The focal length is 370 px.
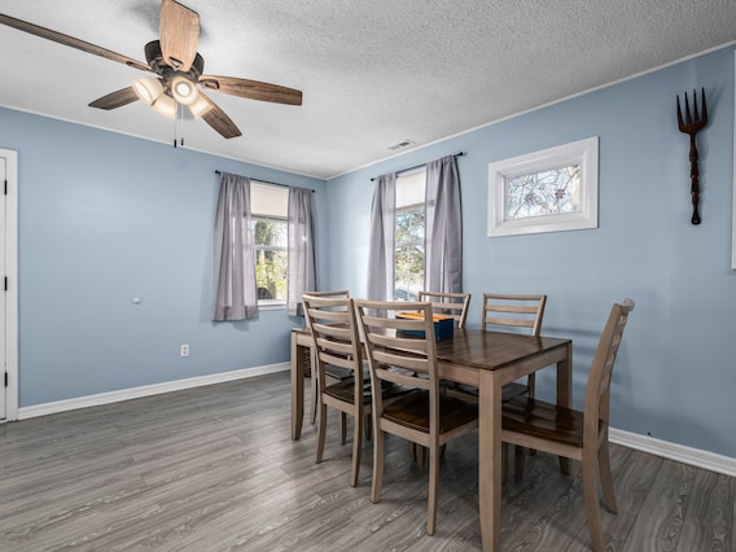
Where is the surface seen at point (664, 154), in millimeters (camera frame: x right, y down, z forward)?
(1954, -800, 2392)

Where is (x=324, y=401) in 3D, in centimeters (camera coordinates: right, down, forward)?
(-27, 78, 230)

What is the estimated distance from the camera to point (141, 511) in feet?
6.14

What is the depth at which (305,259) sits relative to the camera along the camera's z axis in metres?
4.85

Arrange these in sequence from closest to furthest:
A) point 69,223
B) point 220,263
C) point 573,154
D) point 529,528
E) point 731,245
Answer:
point 529,528 < point 731,245 < point 573,154 < point 69,223 < point 220,263

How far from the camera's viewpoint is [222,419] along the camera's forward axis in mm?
3082

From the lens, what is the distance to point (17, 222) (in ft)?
10.2

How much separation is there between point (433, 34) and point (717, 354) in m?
2.56

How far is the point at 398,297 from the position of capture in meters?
4.27

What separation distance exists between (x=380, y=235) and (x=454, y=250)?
110 centimetres

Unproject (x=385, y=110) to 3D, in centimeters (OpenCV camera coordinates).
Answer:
(15, -139, 310)

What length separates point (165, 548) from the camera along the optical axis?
1606mm

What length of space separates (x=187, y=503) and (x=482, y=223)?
9.76 feet

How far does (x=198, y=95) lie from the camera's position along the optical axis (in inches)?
83.2

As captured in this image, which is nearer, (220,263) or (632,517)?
(632,517)

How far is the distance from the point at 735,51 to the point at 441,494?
308cm

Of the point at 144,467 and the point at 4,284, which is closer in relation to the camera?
the point at 144,467

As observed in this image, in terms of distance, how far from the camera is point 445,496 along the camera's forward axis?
195 cm

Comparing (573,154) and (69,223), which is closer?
(573,154)

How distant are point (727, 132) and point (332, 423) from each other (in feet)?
10.8

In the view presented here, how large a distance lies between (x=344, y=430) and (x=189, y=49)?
244cm

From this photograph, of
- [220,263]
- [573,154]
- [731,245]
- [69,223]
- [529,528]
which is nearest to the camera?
[529,528]

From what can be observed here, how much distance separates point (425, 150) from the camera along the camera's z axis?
3927 millimetres
